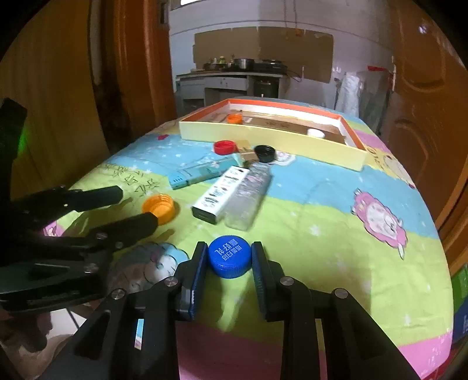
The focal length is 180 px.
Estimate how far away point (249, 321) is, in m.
0.089
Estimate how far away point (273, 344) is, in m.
0.076
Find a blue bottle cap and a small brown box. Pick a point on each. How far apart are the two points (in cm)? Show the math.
Blue bottle cap: pixel (230, 256), depth ≈ 10.8 cm
Small brown box: pixel (247, 152), depth ≈ 21.2 cm
Difference in the image plane ≈ 9.5 cm
Depth difference = 21.2 - 10.8 = 10.4 cm
Distance = √(difference in the image plane² + depth difference²) = √(9.5² + 10.4²) = 14.1 cm
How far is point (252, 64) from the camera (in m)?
1.460
